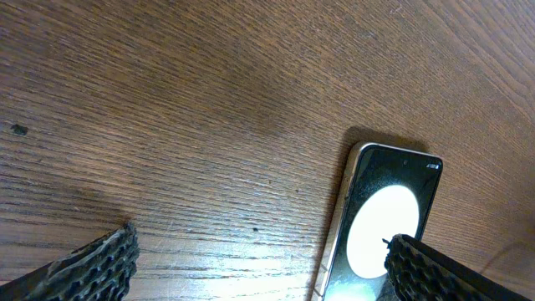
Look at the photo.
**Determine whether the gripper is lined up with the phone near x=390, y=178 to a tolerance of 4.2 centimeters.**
No

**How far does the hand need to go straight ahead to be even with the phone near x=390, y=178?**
About 5.5 centimeters.

